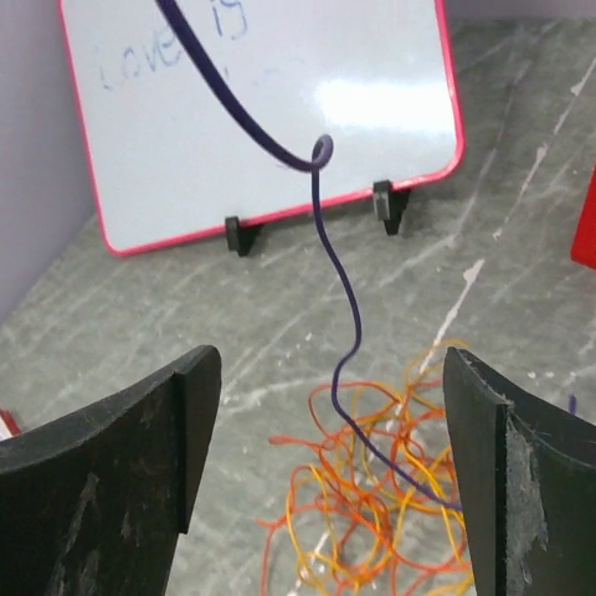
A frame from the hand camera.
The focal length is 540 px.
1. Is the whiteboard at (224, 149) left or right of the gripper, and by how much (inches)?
left 4.4
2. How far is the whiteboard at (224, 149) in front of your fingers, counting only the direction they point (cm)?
33.9
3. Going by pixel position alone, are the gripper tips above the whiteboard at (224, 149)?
no
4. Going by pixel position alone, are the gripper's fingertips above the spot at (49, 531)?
yes
